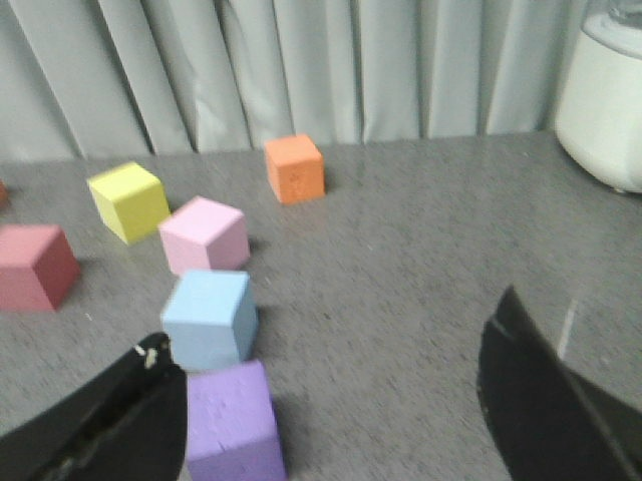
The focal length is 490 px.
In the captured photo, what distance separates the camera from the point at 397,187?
2.130 feet

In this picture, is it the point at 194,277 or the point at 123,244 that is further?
the point at 123,244

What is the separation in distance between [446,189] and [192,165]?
1.193ft

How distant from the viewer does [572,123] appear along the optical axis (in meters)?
0.632

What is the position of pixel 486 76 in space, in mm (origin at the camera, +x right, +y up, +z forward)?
(242, 220, 717)

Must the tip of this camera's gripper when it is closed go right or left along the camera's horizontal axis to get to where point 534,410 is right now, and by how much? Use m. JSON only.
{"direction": "right", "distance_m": 0.035}

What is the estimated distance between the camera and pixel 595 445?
69 mm

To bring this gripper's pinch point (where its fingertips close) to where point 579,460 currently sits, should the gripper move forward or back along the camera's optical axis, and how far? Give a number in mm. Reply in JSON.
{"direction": "back", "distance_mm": 43}

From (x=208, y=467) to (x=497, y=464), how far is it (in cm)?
19.7

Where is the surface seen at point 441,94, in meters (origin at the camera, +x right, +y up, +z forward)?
(0.179, 0.194, 0.716)

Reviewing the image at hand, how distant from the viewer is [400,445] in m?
0.362

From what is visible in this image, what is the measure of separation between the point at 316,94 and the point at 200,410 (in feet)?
1.654

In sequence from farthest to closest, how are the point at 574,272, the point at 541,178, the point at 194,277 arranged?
the point at 541,178, the point at 574,272, the point at 194,277

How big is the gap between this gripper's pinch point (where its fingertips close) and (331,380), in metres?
0.310

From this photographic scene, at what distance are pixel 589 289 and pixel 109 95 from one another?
2.116 feet

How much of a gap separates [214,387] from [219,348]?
0.218 feet

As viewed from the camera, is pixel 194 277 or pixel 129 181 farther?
pixel 129 181

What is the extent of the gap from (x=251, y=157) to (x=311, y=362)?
394 mm

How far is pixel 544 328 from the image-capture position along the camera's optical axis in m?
0.445

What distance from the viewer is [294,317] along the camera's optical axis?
1.549 ft

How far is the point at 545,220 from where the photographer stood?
0.575m

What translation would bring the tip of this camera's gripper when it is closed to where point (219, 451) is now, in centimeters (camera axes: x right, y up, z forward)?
(-6.4, -10.5, 19.0)

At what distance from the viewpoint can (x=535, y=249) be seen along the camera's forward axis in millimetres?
535

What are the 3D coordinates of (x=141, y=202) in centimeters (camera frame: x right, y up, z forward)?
(-20.2, 3.0, 56.9)

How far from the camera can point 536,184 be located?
63.9cm

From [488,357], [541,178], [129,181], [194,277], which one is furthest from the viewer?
[541,178]
